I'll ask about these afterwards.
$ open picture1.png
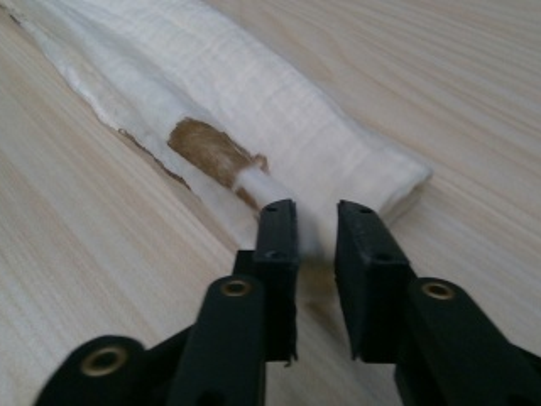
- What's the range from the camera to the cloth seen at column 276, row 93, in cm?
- 14.5 cm
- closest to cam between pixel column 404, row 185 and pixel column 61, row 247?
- pixel column 404, row 185
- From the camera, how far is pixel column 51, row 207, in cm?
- 15.0 cm
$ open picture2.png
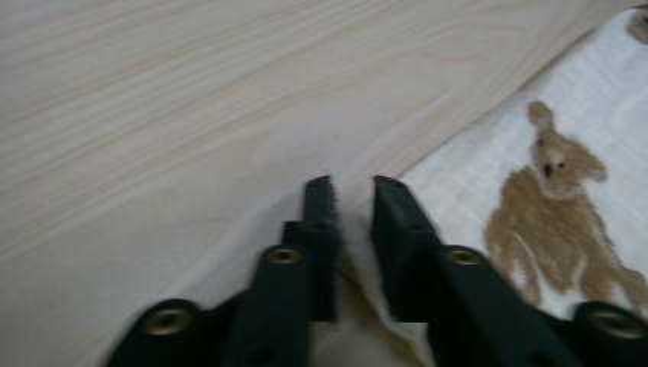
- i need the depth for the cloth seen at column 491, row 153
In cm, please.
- 11.8 cm
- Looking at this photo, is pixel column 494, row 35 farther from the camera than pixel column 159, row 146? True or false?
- true
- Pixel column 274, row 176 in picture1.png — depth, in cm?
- 12.1 cm
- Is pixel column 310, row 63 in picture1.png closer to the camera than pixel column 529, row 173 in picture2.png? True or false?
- false
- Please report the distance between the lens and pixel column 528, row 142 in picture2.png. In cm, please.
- 12.4 cm
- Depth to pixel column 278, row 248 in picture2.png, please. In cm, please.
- 7.2 cm
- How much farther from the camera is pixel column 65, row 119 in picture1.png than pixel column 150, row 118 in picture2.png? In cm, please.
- 4.3 cm
